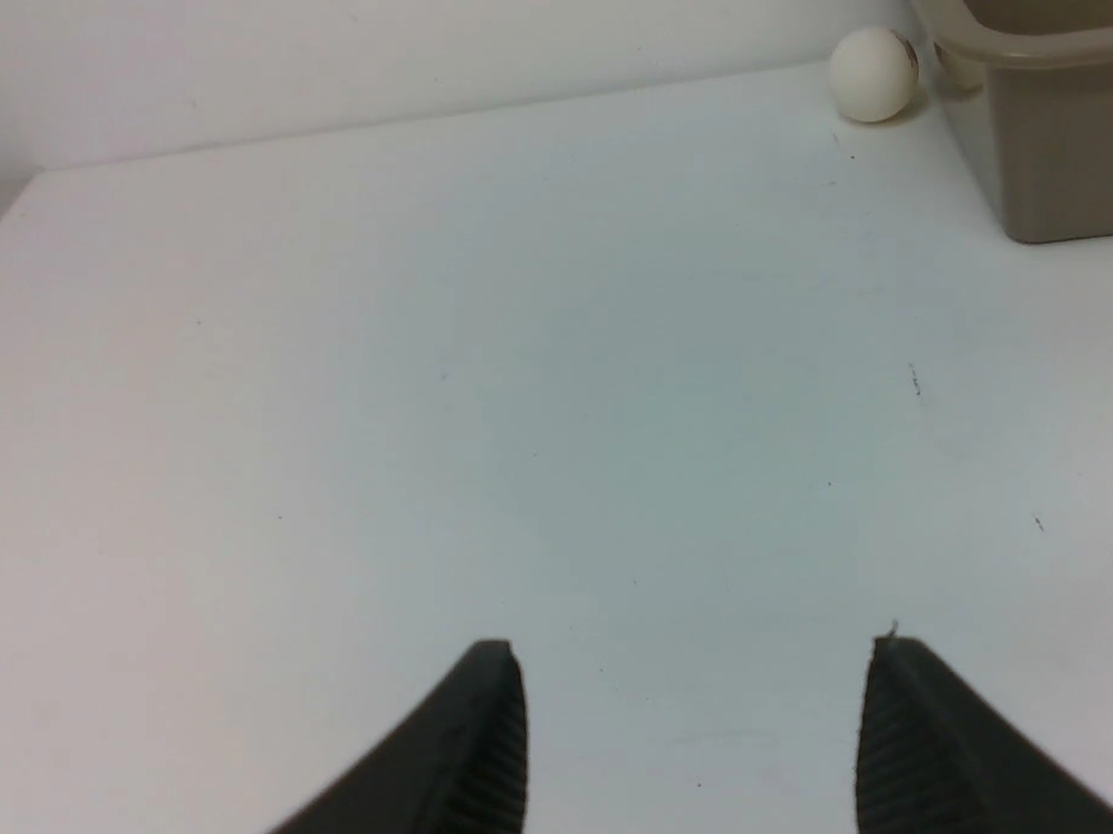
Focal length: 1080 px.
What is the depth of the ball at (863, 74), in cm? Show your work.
Actual span ≈ 4.0 cm
Edge pixels: (829, 74), (917, 74)
Apparent span = 917 - 829 = 88 px
Depth = focal length * actual span / apparent span = 1080 * 4.0 / 88 = 49.1 cm
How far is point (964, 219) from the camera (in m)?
0.443
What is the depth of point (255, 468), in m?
0.379
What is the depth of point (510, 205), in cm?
49.9
